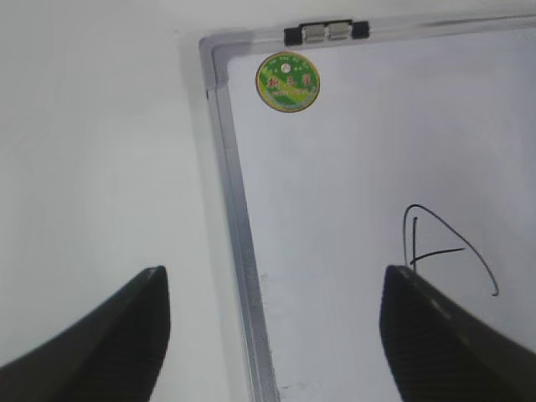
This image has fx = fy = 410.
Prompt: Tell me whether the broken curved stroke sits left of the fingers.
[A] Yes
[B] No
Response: [B] No

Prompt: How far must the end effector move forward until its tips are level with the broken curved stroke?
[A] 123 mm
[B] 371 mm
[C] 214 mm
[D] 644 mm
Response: [C] 214 mm

